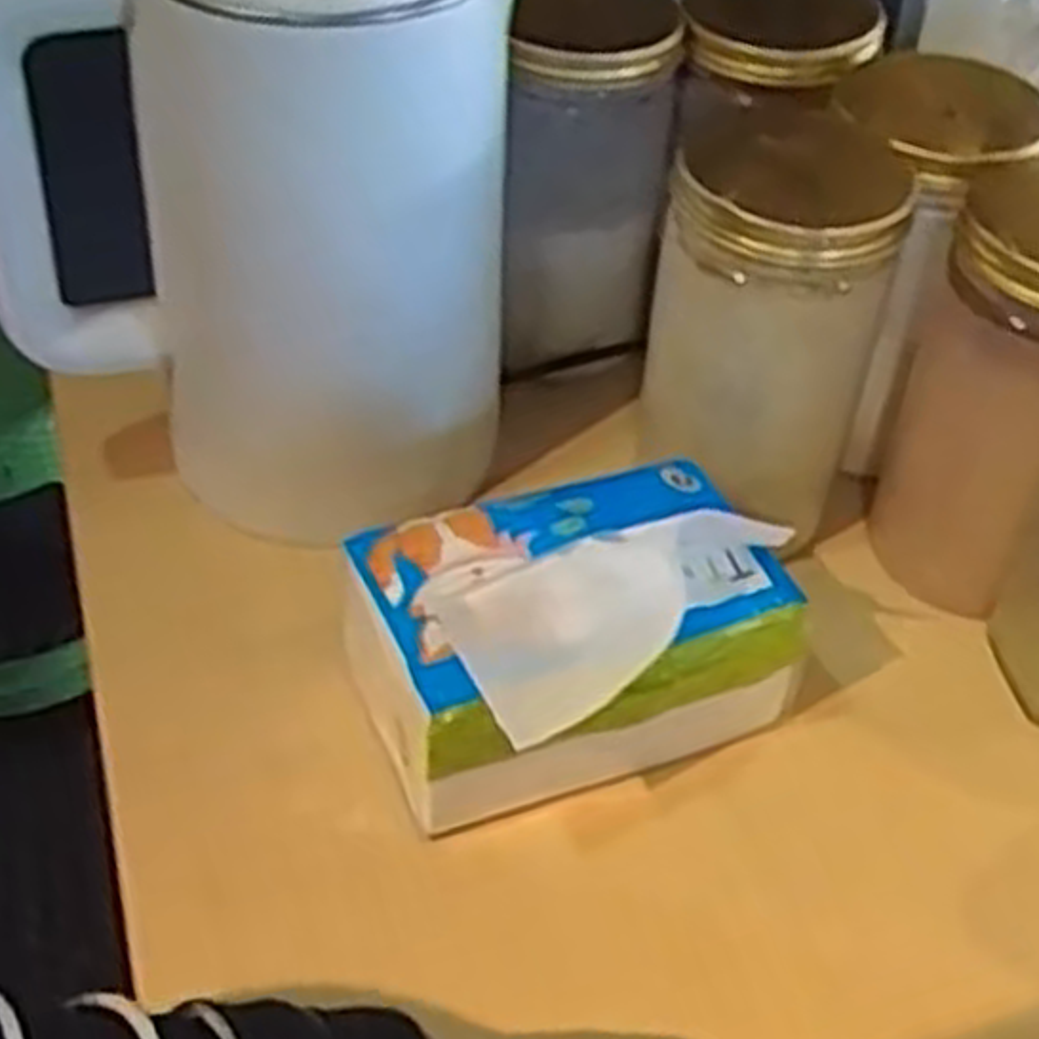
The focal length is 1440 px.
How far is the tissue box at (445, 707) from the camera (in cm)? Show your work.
Opposite edges: (365, 710), (791, 575)
True size ≈ 16.0 cm
Apparent size = √((791 − 365)² + (710 − 575)²) = 447 px
Depth = focal length × true size / apparent size = 1440 × 16.0 / 447 = 51.5 cm
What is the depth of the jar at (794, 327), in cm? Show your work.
Opposite edges: (837, 112), (725, 497)
True size ≈ 16.3 cm
Apparent size = √((837 − 725)² + (497 − 112)²) = 401 px
Depth = focal length × true size / apparent size = 1440 × 16.3 / 401 = 58.5 cm
